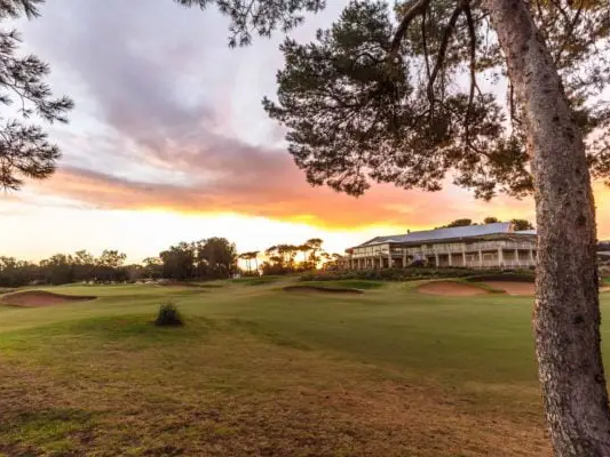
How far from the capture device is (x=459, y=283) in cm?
2708

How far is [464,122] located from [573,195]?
22.2 ft

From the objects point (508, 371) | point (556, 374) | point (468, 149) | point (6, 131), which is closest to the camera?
point (556, 374)

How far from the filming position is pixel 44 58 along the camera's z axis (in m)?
5.78

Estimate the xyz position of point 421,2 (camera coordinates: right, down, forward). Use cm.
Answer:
(174, -338, 564)

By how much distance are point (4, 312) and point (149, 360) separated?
14.6 m

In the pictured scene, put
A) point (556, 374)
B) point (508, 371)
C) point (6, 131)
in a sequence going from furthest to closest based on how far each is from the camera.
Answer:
1. point (508, 371)
2. point (6, 131)
3. point (556, 374)

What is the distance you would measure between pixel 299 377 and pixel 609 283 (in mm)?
34220

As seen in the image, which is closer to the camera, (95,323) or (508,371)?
(508,371)

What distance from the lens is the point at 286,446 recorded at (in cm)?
347

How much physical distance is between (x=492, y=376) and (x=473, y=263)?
154ft

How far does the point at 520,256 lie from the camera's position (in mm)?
51769

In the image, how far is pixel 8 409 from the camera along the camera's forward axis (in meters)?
4.10

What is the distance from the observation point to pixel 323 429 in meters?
3.95

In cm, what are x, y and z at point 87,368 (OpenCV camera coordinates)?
(-347, 223, 587)

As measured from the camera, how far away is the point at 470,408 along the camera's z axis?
17.2 feet

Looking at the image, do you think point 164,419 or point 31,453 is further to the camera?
point 164,419

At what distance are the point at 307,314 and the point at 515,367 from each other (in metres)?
7.74

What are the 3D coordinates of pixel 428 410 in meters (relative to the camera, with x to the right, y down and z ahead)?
(1.64, 2.43, 5.01)

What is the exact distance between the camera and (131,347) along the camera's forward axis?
7.58m

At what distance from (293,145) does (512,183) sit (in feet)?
19.8

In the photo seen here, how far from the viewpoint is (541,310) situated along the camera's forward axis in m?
2.94
